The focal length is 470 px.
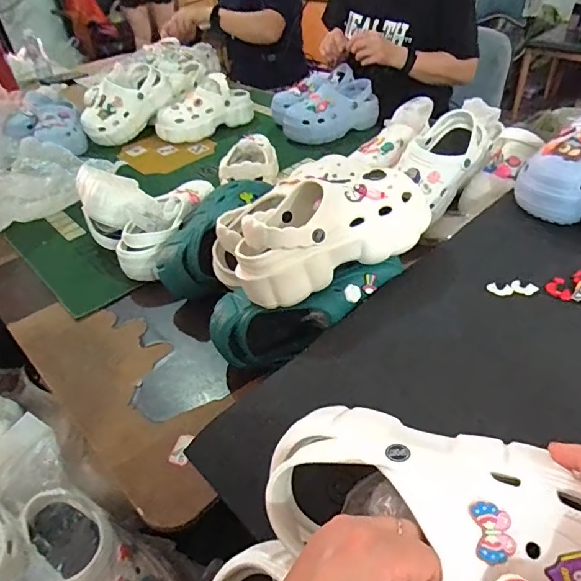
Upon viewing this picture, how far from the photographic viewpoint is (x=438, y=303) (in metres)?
0.545

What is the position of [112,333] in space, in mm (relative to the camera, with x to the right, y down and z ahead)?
(-274, 65, 720)

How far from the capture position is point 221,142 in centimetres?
118.8

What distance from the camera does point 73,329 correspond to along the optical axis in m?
0.718

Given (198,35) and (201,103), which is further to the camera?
(198,35)

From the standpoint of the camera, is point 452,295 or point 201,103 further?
point 201,103

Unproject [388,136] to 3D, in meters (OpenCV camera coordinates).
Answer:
(0.194, -0.305, 0.925)

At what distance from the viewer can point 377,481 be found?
0.993 feet

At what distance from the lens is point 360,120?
3.845 feet

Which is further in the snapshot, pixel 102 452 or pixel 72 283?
pixel 72 283

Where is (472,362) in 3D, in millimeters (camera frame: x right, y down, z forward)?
(186, 74, 481)

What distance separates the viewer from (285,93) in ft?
3.917

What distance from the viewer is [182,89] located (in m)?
1.284

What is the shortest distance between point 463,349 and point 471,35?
3.396 ft

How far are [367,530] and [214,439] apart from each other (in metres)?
0.250

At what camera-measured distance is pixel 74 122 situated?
45.43 inches

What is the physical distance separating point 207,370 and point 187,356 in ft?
0.143

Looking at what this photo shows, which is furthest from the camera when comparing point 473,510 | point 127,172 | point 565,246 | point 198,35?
point 198,35

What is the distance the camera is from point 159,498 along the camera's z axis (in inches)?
20.46

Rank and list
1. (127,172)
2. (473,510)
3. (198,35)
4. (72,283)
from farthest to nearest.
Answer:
(198,35)
(127,172)
(72,283)
(473,510)

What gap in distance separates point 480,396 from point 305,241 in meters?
0.241

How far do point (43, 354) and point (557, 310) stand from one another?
682 millimetres

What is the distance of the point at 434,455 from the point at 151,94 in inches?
45.85
